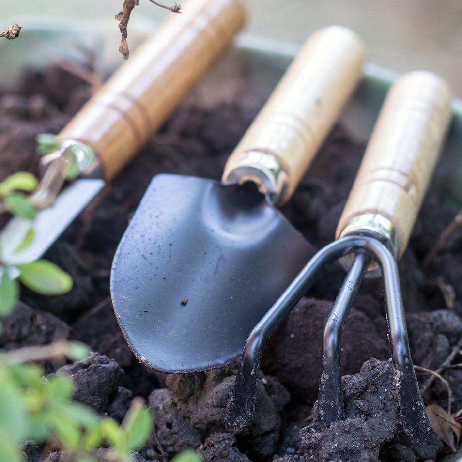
Operator: Is the curved metal tine seen at (x=402, y=349) set back farther from the camera than the light wooden handle seen at (x=158, y=75)? Yes or no?
Robot: No
Operator: Which is closest to the camera between the garden trowel seen at (x=229, y=223) and point (x=70, y=33)?
Robot: The garden trowel seen at (x=229, y=223)
Operator: Taking depth into account, what's the distance between the garden trowel seen at (x=229, y=223) and the light wooden handle seen at (x=158, y=75)? Use cm. Roughly is fine.
Robot: ~7 cm
